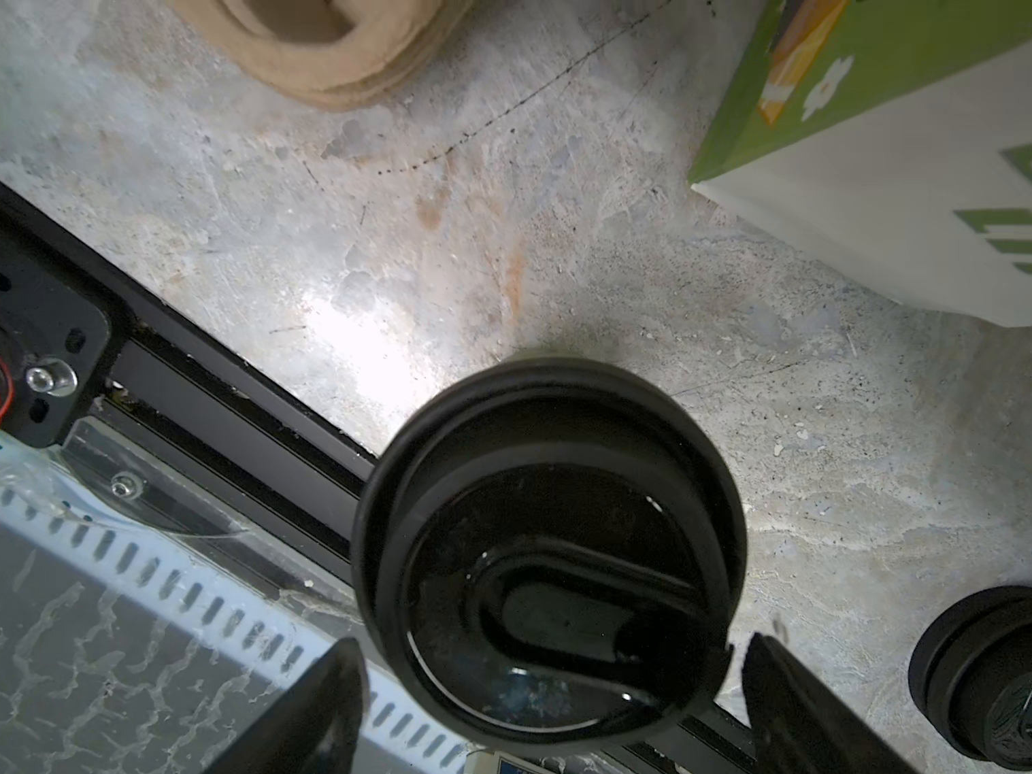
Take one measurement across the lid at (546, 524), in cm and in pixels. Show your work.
True size ≈ 8.2 cm
Edge pixels: (534, 357), (564, 753)
Size in pixels = √((564 − 534)² + (753 − 357)²) = 397 px
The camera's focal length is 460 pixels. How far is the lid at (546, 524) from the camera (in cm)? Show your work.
Distance = focal length × true size / size in pixels = 460 × 8.2 / 397 = 9.5 cm
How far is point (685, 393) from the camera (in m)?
0.208
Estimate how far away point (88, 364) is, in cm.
18.7
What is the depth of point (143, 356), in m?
0.195
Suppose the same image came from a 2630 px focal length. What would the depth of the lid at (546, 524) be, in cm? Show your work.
Distance = focal length × true size / size in pixels = 2630 × 8.2 / 397 = 54.3 cm
